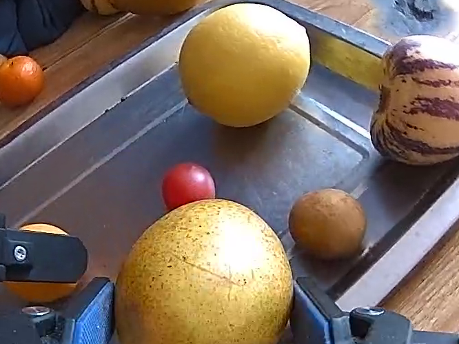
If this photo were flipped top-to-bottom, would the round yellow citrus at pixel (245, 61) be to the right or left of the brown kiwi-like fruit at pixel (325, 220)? Left
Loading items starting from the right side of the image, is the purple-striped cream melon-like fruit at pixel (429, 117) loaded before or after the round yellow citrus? Before
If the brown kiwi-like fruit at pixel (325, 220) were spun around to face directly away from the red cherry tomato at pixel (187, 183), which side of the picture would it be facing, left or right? Right
